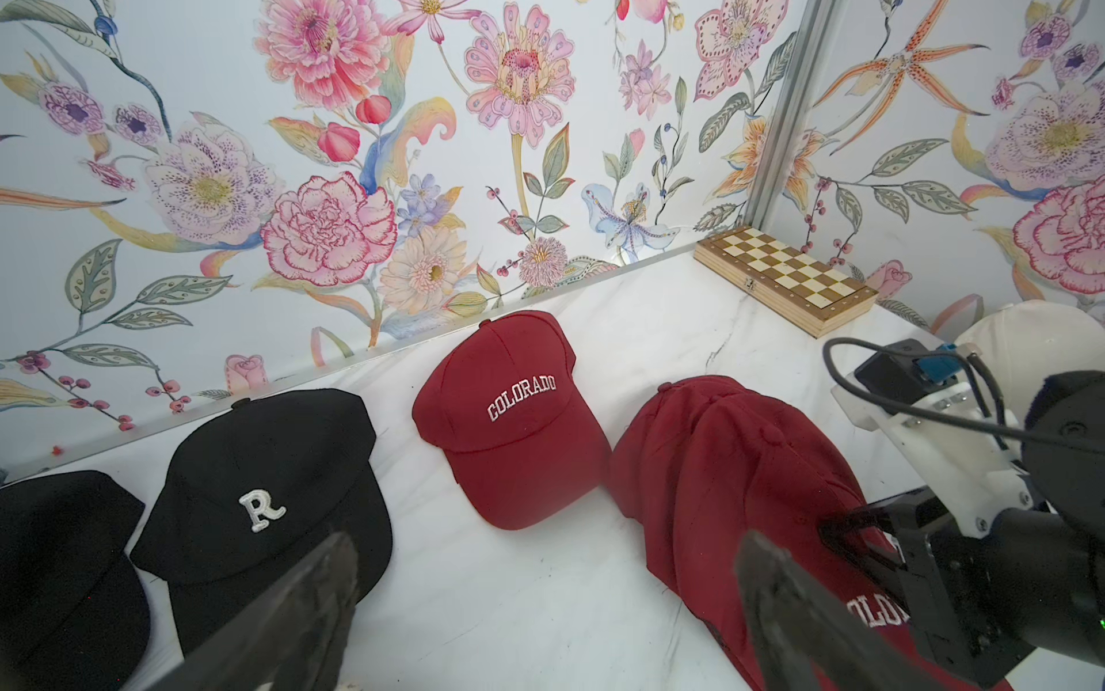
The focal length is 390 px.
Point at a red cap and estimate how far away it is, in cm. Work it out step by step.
Position in the image: (508, 418)
Edge pixels: (463, 340), (570, 502)
Apparent size = √((570 − 463)² + (502 − 340)²) = 194 px
Real size ≈ 18.5 cm
Depth = focal length × real size / apparent size = 390 × 18.5 / 194 = 37.2 cm
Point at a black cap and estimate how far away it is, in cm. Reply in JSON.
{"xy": [270, 481], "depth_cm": 32.8}
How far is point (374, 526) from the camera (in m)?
0.360
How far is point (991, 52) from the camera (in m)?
0.467
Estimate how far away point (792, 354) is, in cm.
51.4
